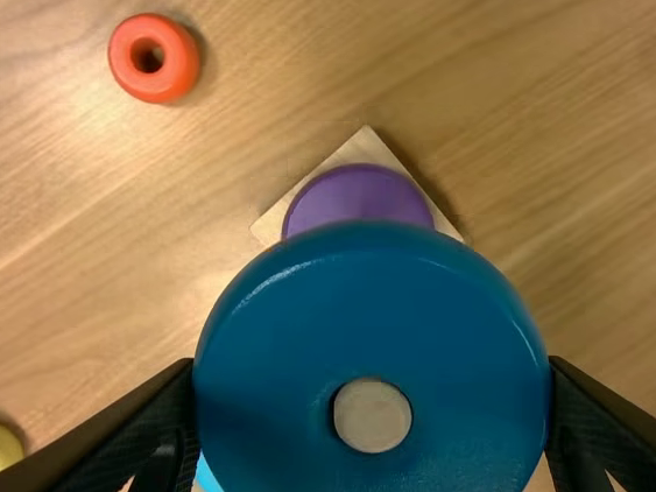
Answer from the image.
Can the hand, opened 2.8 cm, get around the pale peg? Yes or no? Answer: yes
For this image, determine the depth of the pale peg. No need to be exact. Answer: 8 cm
